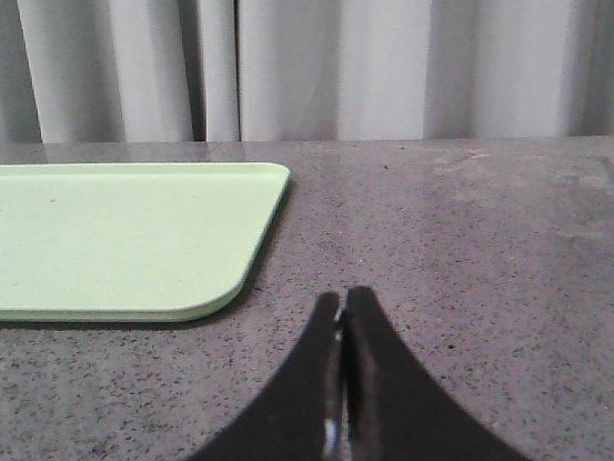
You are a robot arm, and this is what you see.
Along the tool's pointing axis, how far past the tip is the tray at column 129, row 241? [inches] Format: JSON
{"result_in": 10.4}
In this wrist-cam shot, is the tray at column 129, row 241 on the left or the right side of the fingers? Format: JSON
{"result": "left"}
